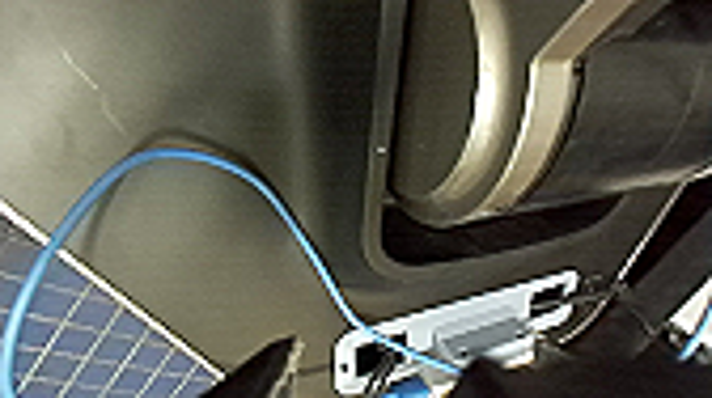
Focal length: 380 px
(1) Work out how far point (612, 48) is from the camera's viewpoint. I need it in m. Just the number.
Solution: 0.126
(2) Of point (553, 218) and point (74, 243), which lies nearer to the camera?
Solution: point (74, 243)
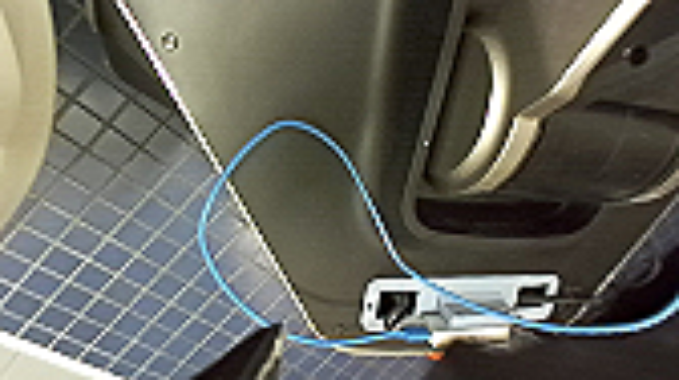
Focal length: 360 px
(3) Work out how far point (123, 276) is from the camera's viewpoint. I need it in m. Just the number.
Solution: 0.602
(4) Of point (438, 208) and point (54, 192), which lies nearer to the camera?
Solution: point (438, 208)
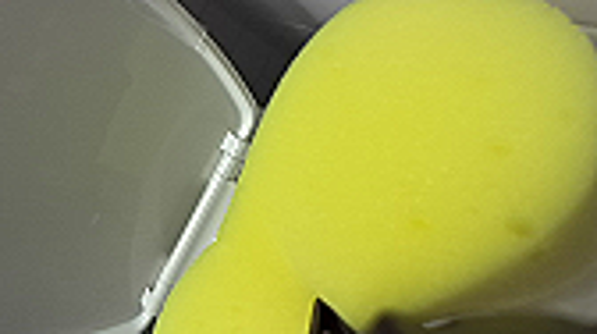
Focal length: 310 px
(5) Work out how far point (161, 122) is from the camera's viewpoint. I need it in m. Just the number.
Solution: 0.289
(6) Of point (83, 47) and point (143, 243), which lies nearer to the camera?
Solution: point (83, 47)
